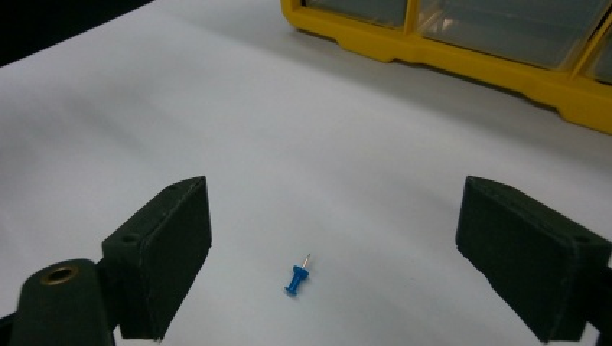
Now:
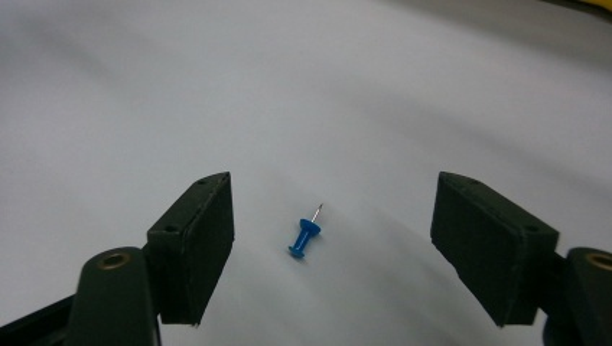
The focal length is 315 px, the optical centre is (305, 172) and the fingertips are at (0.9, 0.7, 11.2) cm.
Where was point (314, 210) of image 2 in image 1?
[304, 258]
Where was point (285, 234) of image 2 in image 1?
[282, 277]
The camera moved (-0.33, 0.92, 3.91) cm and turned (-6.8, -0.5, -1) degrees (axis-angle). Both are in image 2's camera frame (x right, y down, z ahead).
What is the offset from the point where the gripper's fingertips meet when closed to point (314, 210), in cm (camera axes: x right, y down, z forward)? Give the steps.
In image 1: (304, 258)
Lens distortion: small
Corrected for the turn = (304, 258) rotated by (6.8, 0.5, 1) degrees = (306, 219)
Parallax in y = 219 − 210 = 9 px, too small to triangulate
Depth by eye ≈ 13.0 cm
Right of the camera = (x − centre x) × depth / focal length = (314 − 305) × 13.0 / 315 = 0.4 cm
Down from the camera = (y − centre y) × depth / focal length = (210 − 172) × 13.0 / 315 = 1.6 cm
From the fingertips = (right, down, depth) − fingertips = (0.4, 1.6, 13.0) − (0.9, 0.7, 11.2) = (-0.5, 0.9, 1.8) cm
Between the fingers? maybe
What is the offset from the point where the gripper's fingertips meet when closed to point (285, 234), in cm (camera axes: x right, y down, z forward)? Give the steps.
In image 1: (282, 277)
Lens distortion: small
Corrected for the turn = (282, 277) rotated by (6.8, 0.5, 1) degrees = (284, 236)
Parallax in y = 236 − 234 = 2 px, too small to triangulate
Depth by eye ≈ 12.6 cm
Right of the camera = (x − centre x) × depth / focal length = (285 − 305) × 12.6 / 315 = -0.8 cm
Down from the camera = (y − centre y) × depth / focal length = (234 − 172) × 12.6 / 315 = 2.5 cm
From the fingertips = (right, down, depth) − fingertips = (-0.8, 2.5, 12.6) − (0.9, 0.7, 11.2) = (-1.7, 1.8, 1.4) cm
Between the fingers? no
